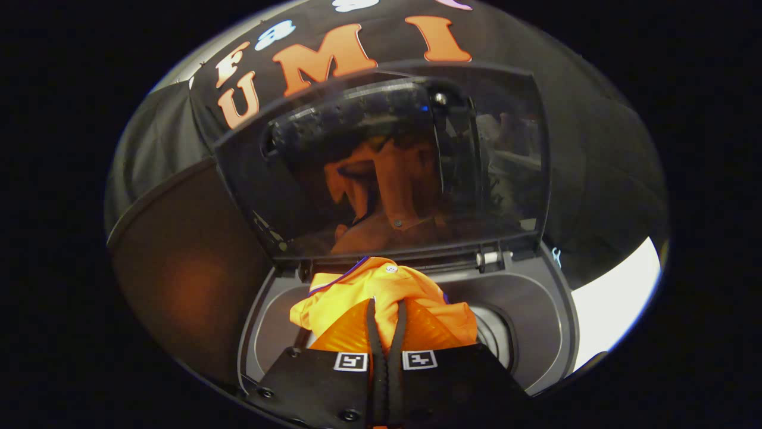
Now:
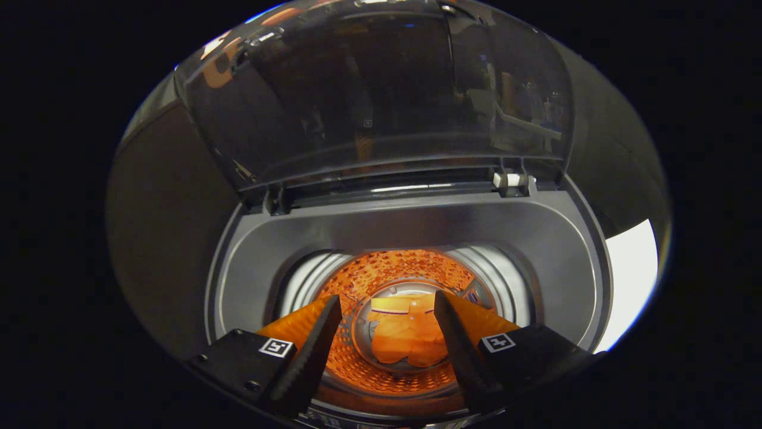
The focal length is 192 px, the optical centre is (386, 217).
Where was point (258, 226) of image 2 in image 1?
[290, 288]
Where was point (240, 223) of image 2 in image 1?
[273, 284]
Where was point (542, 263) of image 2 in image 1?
[518, 316]
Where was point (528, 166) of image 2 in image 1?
[506, 243]
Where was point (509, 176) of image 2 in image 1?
[488, 256]
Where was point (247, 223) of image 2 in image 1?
[280, 284]
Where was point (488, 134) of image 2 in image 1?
[469, 224]
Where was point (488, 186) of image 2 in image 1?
[472, 264]
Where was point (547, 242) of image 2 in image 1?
[521, 300]
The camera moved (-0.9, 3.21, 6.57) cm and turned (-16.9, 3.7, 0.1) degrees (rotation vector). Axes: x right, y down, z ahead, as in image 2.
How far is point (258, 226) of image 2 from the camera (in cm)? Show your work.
Match in image 1: (290, 288)
Lens distortion: too large to triangulate
Depth by eye ~ 16.8 cm
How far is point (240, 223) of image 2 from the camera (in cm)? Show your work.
Match in image 1: (273, 284)
Lens distortion: too large to triangulate
Depth by eye ~ 17.6 cm
